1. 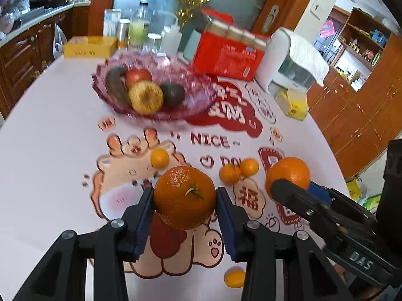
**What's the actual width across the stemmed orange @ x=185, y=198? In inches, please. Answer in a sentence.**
The stemmed orange @ x=185, y=198 measures 1.8 inches across.

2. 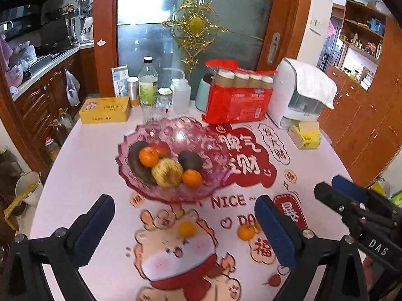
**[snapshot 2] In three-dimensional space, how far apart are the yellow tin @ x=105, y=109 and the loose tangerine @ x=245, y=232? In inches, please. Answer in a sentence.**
A straight line from the yellow tin @ x=105, y=109 to the loose tangerine @ x=245, y=232 would be 22.0 inches long.

